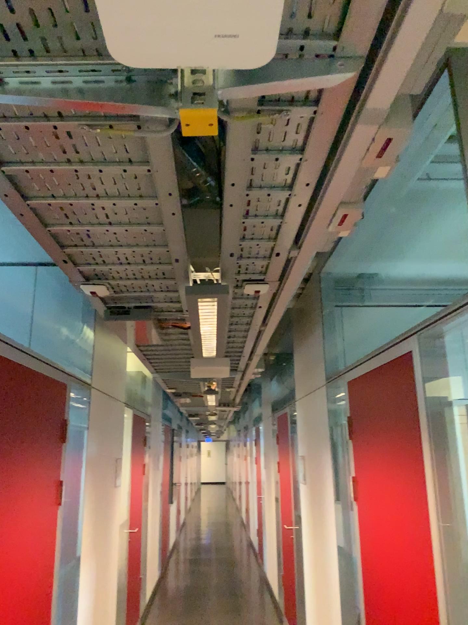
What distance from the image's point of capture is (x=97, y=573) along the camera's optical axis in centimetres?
334

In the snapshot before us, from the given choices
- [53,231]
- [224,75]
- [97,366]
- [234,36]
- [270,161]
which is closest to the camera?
[234,36]

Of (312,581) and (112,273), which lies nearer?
(112,273)

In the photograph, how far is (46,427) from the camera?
2.31m

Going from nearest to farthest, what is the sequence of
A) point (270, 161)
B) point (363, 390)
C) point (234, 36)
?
point (234, 36)
point (270, 161)
point (363, 390)

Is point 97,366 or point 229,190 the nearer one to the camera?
point 229,190

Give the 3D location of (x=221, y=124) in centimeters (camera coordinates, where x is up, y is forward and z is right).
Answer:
(35, 101, -2)

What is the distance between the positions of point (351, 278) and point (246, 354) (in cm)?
127

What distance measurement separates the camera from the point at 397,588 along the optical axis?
2.04 m

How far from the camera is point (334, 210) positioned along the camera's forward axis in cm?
128

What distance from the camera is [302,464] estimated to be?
159 inches

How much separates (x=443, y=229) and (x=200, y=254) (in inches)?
66.8

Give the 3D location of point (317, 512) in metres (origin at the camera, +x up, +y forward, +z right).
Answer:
(-1.43, 3.60, 0.58)

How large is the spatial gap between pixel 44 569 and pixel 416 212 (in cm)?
308

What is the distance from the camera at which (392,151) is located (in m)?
1.01

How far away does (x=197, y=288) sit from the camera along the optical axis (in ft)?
6.00

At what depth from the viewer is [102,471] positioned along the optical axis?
3.43m

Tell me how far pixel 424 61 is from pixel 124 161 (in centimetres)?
59

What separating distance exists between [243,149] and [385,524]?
1800 mm

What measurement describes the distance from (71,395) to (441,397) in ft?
6.02

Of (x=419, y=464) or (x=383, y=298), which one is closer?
(x=419, y=464)

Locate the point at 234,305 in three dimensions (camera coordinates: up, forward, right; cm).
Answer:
(0, 220, 0)

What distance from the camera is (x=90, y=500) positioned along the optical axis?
10.2 feet
